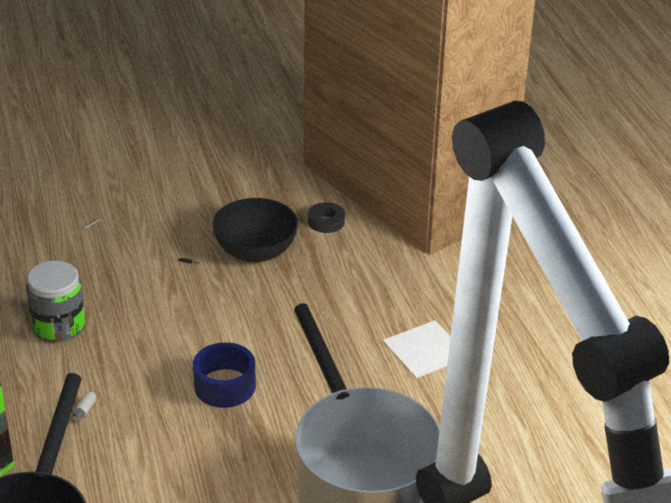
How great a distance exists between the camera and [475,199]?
5.220ft

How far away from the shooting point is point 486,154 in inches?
60.03

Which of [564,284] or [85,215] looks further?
[85,215]

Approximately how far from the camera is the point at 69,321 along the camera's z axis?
2.294 meters

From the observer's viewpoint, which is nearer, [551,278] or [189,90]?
[551,278]

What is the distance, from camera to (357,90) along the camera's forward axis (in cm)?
248.4

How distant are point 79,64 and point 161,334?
85.9 centimetres

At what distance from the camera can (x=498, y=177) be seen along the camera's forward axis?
1.540m

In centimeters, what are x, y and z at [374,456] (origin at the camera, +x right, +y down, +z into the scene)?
(5.6, 29.5, 212.9)

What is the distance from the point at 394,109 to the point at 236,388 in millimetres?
550

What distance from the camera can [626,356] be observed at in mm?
1480

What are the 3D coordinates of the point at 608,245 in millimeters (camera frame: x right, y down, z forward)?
(469, -11, 2540)

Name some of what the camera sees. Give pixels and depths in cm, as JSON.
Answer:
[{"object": "pot", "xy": [360, 438], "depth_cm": 213.6}, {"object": "bowl", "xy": [255, 229], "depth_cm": 254.2}]

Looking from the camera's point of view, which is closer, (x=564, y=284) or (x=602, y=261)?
(x=564, y=284)

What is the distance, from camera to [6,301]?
7.854ft

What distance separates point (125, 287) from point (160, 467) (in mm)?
415

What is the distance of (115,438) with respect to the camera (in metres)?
2.154

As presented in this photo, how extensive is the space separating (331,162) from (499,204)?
107.1 centimetres
